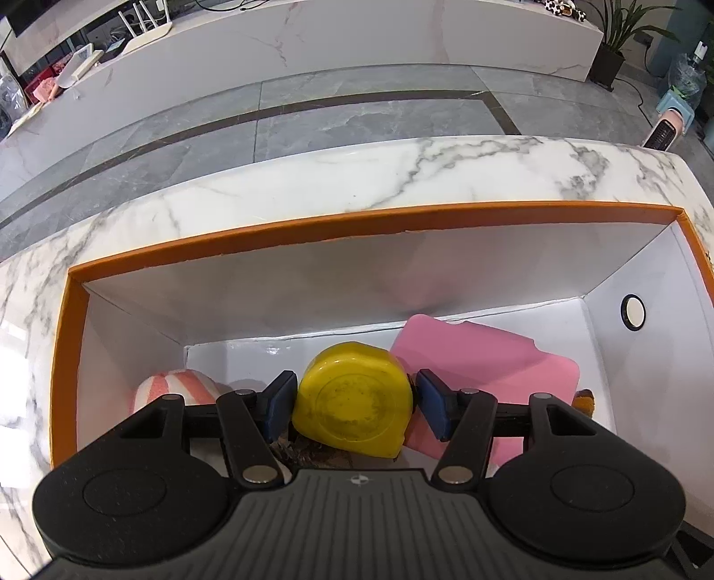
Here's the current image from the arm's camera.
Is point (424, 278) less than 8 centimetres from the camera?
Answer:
No.
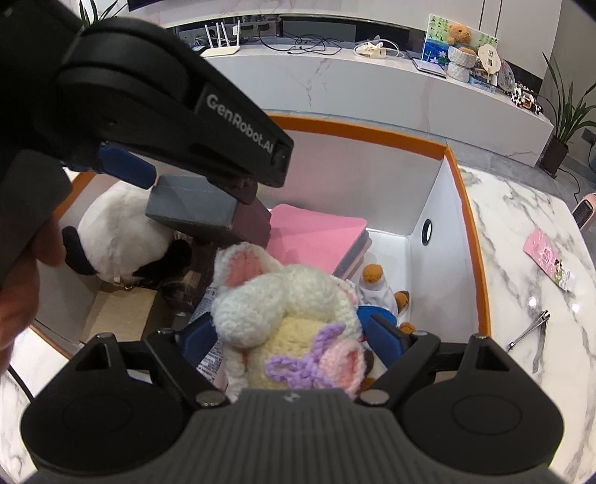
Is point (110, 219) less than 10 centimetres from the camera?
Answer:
No.
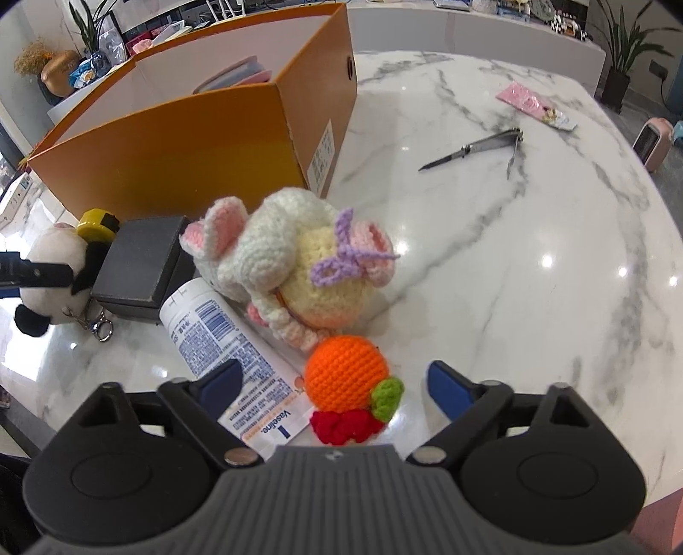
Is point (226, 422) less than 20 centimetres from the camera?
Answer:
Yes.
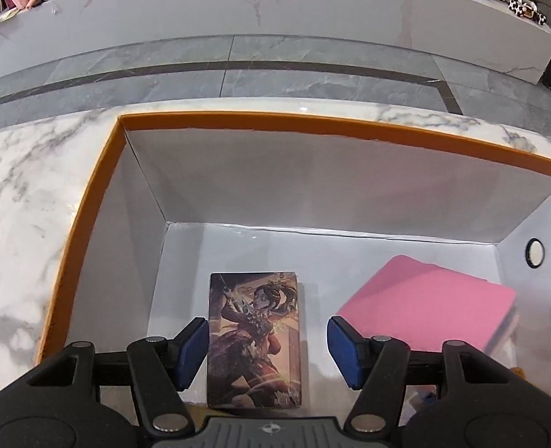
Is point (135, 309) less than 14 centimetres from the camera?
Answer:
No.
